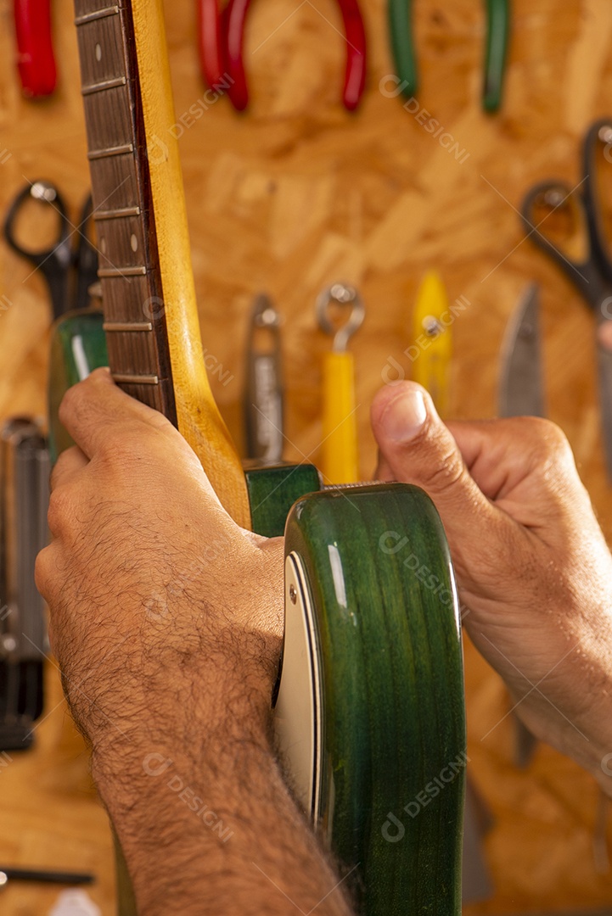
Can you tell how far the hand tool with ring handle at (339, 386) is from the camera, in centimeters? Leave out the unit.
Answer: 70.7
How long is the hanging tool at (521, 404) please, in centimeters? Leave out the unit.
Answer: 26.8
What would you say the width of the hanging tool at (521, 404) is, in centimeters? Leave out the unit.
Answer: 2.5
